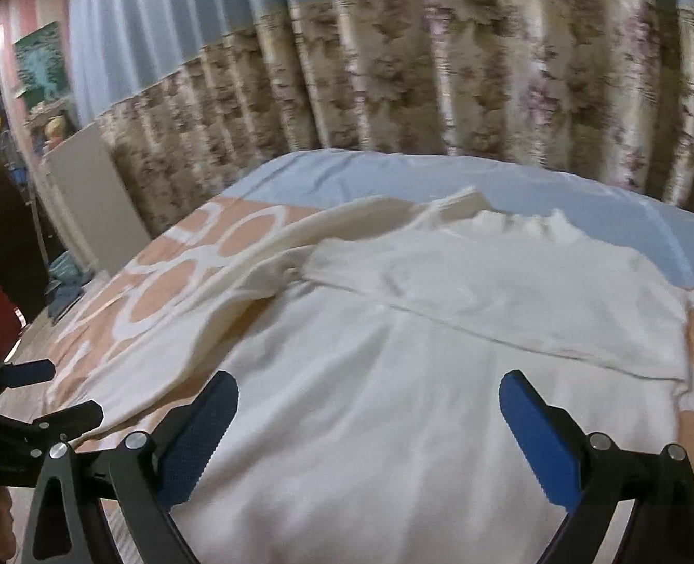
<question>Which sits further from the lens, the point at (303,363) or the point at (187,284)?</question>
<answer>the point at (187,284)</answer>
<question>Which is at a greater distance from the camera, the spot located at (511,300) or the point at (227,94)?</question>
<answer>the point at (227,94)</answer>
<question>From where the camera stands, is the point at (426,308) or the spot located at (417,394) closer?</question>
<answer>the spot located at (417,394)</answer>
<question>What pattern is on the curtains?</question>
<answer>A floral print</answer>
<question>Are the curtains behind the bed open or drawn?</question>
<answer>The curtains behind the bed are drawn.</answer>
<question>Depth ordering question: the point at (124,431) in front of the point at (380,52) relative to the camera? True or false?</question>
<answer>true</answer>
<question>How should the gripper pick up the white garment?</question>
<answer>Pinch a loose edge of the fabric gently and lift slowly so it doesn't drag the bedding along.</answer>
